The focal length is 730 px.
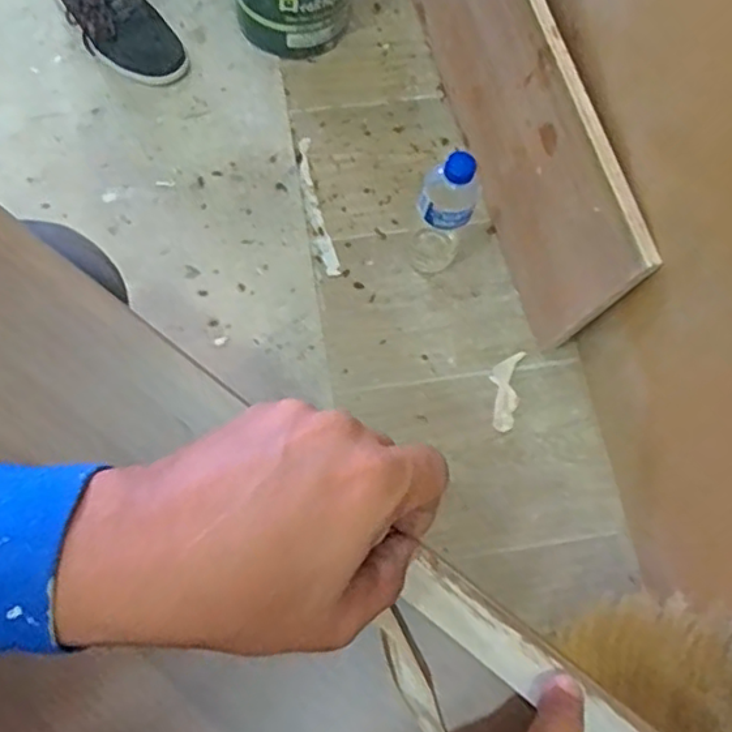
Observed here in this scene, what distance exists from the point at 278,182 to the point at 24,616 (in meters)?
0.77

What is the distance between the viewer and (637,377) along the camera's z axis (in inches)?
29.19

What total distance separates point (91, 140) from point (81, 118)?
36 mm

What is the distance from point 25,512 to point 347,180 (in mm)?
769

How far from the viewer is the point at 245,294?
2.920 ft

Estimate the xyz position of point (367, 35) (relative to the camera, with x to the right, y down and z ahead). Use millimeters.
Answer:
(2, -477, 1017)

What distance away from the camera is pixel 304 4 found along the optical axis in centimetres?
89.1

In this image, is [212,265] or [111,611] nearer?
[111,611]

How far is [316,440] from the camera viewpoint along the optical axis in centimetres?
26.5

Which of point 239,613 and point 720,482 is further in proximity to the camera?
point 720,482

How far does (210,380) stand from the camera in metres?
0.37

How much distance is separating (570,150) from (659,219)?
0.14 m

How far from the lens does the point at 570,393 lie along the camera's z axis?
34.89 inches

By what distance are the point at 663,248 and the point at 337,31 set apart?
0.56 metres

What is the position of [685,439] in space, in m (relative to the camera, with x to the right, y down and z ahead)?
(0.292, 0.065, 0.685)

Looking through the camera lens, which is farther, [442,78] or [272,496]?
[442,78]

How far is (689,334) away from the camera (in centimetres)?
63.8

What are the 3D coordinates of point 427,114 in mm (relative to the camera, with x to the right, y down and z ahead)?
(85, -348, 984)

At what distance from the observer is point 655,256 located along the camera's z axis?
681 mm

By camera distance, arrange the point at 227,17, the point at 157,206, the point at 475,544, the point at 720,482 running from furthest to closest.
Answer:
the point at 227,17 > the point at 157,206 > the point at 475,544 > the point at 720,482

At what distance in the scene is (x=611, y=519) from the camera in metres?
0.84

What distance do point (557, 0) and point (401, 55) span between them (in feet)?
0.96

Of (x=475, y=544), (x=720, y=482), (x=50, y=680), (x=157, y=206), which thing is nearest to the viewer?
(x=50, y=680)
